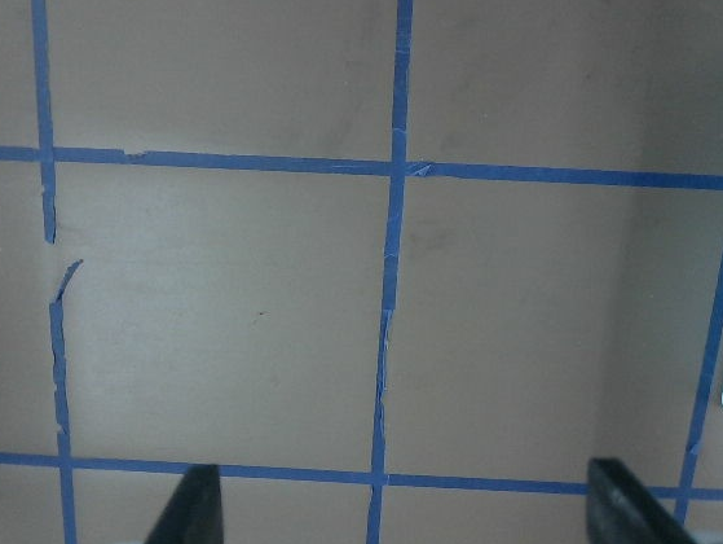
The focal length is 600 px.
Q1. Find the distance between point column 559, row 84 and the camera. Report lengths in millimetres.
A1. 400

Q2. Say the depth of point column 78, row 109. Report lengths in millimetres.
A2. 410

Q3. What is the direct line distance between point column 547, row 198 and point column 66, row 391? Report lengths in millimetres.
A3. 388

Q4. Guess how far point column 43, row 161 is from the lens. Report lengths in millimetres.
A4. 419

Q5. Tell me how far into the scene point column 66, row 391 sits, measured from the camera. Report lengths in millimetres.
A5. 463

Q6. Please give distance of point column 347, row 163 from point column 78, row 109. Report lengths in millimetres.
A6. 190

